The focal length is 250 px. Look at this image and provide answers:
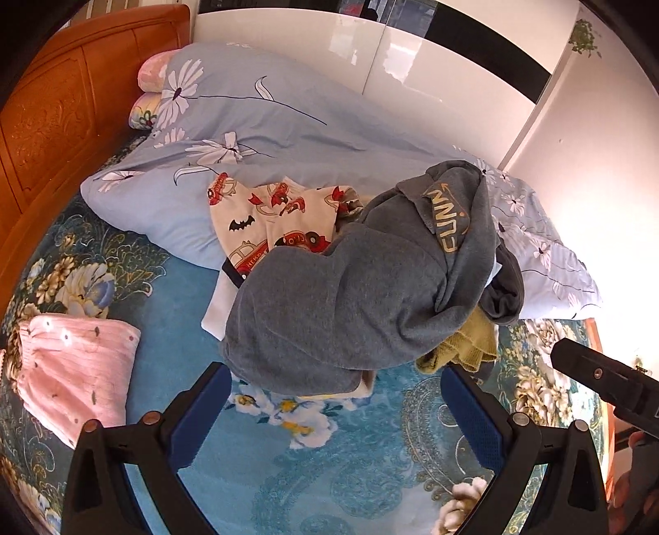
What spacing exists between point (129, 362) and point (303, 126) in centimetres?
68.1

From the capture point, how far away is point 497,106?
3.197ft

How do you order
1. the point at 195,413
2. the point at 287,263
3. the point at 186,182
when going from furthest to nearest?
the point at 186,182 → the point at 287,263 → the point at 195,413

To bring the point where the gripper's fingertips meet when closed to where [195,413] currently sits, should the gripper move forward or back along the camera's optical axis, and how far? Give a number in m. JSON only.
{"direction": "back", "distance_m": 0.060}

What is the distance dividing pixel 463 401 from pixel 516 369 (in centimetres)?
54.8

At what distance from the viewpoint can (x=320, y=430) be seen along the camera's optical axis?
0.335m

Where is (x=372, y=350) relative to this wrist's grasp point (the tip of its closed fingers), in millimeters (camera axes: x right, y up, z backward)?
(45, -39, -139)

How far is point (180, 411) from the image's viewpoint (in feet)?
0.218

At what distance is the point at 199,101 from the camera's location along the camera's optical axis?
469 millimetres

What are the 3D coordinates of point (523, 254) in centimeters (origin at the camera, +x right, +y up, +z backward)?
(52.7, 7.8, -54.7)

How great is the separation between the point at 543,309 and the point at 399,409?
0.488 meters

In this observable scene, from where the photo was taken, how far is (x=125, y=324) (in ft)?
1.041

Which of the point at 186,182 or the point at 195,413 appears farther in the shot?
the point at 186,182

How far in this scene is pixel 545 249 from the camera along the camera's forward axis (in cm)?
60.2

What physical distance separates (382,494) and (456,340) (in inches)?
10.80

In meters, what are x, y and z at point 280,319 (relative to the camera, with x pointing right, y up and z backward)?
(-0.057, -0.041, -0.271)

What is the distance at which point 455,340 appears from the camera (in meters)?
0.340

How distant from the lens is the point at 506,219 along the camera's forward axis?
0.627 metres

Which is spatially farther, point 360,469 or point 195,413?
point 360,469

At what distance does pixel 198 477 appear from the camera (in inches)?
9.63

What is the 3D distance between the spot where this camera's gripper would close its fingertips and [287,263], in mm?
171

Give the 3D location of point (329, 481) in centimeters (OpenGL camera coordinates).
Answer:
(-0.4, -29.7, -29.3)

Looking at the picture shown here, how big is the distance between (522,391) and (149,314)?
789 millimetres

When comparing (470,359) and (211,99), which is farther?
(211,99)

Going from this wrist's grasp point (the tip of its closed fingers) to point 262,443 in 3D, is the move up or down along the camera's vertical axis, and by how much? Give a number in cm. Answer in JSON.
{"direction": "down", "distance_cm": 19.9}

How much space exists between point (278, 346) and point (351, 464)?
0.740 feet

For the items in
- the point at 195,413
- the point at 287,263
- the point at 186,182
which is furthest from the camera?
the point at 186,182
